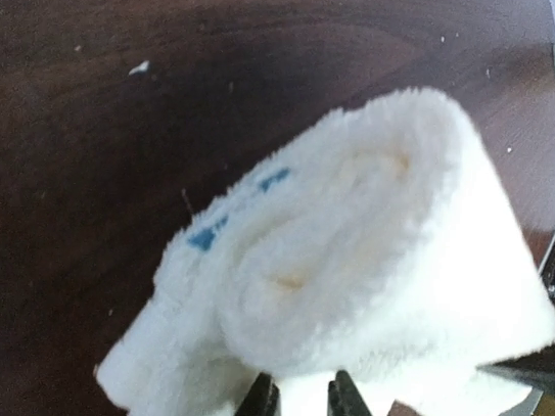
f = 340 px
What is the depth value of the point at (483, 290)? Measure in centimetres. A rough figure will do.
about 7 cm
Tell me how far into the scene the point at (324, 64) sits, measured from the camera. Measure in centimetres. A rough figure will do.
about 12 cm
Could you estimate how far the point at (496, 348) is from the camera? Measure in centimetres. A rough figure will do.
about 8 cm
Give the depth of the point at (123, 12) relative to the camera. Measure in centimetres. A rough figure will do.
about 8 cm
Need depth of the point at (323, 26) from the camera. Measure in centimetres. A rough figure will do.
about 11 cm
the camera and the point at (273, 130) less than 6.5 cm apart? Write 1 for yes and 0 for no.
0
